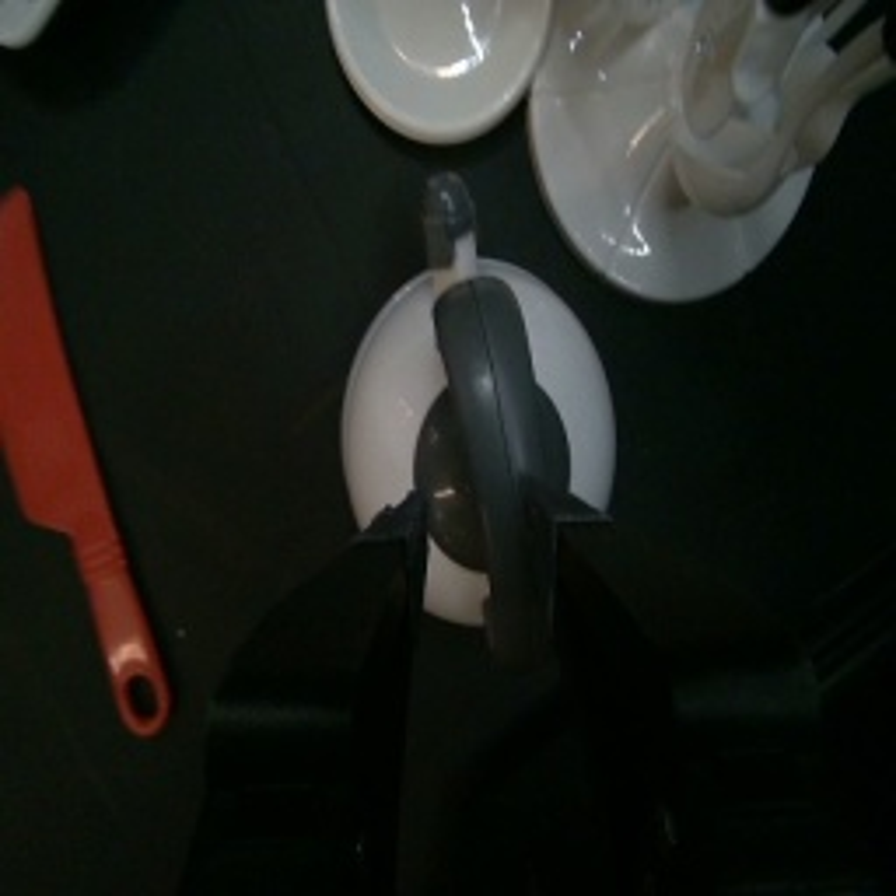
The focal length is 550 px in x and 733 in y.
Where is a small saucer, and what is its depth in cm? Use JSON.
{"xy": [439, 43], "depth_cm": 22.1}
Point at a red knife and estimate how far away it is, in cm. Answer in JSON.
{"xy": [82, 456], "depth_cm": 23.9}
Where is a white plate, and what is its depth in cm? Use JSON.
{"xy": [603, 169], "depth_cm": 22.1}
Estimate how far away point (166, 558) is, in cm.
24.2
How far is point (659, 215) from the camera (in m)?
0.221
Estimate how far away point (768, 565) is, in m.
0.238
